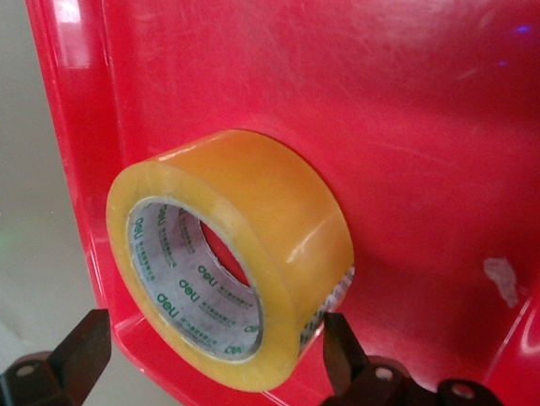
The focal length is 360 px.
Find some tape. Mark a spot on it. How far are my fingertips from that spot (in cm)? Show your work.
Where the fingertips would meet: pixel (219, 320), depth ≈ 16.4 cm
Tape: pixel (237, 181), depth ≈ 13.0 cm
Ahead = object depth - fingertip depth = 13.0 - 16.4 = -3.4 cm
Right of the fingertips ≈ 0.9 cm
Down from the fingertips ≈ -6.2 cm
Straight-line distance = √(ahead² + right² + down²) = √((-3.4)² + 0.9² + (-6.2)²) = 7.1 cm
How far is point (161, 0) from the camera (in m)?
0.168
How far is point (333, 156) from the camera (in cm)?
14.7
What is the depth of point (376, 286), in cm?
15.9
